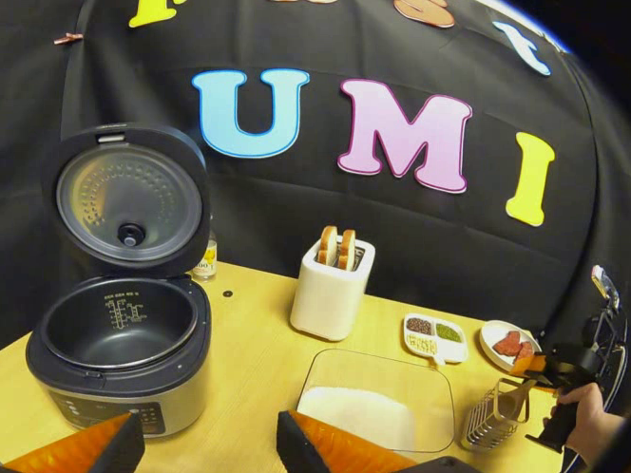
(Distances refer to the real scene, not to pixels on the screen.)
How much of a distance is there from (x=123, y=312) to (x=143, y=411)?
0.231 m

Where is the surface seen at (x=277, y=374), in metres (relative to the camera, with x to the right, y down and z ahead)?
(-0.050, 0.260, 0.459)

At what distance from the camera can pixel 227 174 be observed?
813mm

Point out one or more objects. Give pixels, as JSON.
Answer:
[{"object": "wire chopstick holder", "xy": [491, 417]}, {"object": "dark grey round rice cooker", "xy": [120, 359]}]

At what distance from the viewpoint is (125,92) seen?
756 millimetres

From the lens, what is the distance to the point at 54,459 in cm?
4.8

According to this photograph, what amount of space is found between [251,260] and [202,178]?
55.6 centimetres

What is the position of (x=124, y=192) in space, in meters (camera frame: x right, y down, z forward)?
(-0.242, -0.075, 0.339)

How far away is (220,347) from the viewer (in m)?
0.498

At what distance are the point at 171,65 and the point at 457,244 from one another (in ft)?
3.347

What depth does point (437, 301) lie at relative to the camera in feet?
2.758

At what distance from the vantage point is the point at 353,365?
51.5 cm

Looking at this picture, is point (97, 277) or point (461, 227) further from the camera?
point (461, 227)

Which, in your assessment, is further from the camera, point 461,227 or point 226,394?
point 461,227

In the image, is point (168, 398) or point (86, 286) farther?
point (86, 286)

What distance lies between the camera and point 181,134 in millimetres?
316

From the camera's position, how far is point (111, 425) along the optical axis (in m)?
0.087

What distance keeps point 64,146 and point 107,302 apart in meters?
0.276
